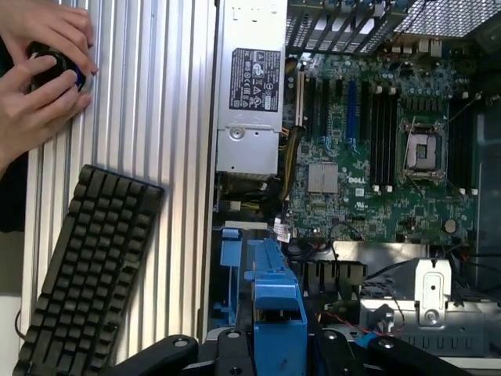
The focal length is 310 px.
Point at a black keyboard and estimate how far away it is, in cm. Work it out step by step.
Position in the image: (86, 265)
Opposite edges: (49, 268), (130, 294)
Span in the image = √((130 − 49)² + (294 − 268)²) = 85 px
Actual span ≈ 12.1 cm
Distance from the camera = focal length × actual span / span in the image = 310 × 12.1 / 85 = 44.1 cm
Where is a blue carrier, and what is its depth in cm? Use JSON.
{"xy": [273, 306], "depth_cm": 11.2}
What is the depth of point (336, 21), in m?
0.39
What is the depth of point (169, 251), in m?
0.48
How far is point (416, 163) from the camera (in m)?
0.48
